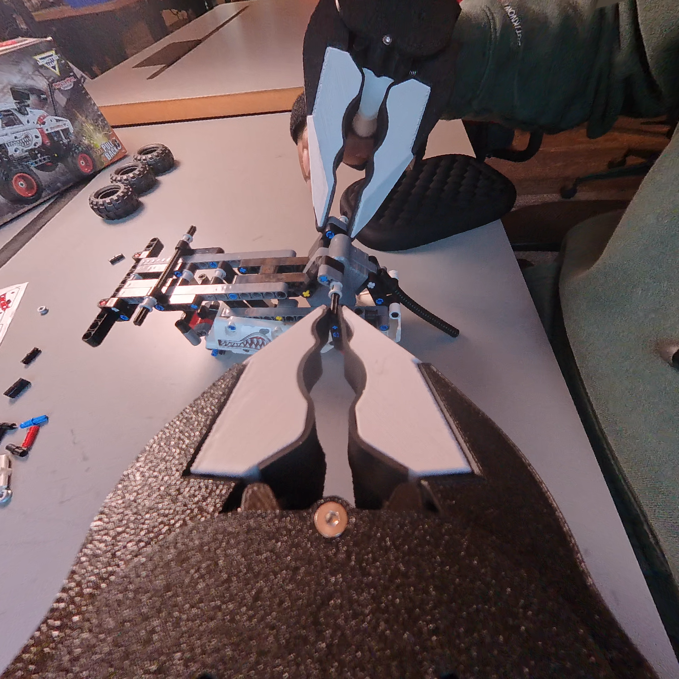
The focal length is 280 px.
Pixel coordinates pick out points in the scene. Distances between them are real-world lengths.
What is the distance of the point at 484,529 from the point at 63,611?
7.2 centimetres

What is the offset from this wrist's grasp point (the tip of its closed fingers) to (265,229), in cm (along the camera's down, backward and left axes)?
(-11.5, -18.2, 8.7)

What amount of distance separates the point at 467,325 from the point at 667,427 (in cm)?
12.2

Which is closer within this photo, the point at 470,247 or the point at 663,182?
the point at 663,182

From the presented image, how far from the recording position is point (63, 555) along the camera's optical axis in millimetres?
170

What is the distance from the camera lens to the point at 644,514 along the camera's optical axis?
0.148 metres

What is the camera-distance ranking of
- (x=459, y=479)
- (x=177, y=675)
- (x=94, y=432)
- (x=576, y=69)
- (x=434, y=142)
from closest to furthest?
1. (x=177, y=675)
2. (x=459, y=479)
3. (x=94, y=432)
4. (x=576, y=69)
5. (x=434, y=142)

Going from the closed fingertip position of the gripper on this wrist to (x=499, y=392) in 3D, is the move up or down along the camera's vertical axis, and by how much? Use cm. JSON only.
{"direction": "down", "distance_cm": 5.2}

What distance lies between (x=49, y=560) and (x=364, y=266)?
0.257m

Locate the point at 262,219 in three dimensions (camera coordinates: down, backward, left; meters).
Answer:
(-0.147, -0.348, 0.094)

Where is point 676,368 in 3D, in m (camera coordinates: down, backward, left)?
(0.014, -0.141, -0.167)

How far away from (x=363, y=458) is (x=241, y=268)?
162 mm

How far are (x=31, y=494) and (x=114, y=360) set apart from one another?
104mm

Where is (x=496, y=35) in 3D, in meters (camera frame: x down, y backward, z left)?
(-0.250, -0.234, -0.129)

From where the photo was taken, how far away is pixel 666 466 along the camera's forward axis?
0.140 m

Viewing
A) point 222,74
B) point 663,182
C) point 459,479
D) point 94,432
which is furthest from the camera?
point 222,74

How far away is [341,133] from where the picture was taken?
0.172 m

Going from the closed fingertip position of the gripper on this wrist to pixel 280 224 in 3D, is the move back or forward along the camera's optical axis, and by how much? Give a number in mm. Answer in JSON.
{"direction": "forward", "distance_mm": 185}

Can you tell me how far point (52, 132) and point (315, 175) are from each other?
493 mm

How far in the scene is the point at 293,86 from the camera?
507 mm

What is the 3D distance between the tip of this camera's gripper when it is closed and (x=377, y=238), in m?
0.164

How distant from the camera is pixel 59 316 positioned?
0.286 meters

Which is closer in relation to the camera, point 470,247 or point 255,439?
point 255,439

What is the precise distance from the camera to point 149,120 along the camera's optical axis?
1.839 feet

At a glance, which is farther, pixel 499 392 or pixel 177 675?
pixel 499 392

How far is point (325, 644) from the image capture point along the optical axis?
39 mm

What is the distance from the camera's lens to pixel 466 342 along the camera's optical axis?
225mm
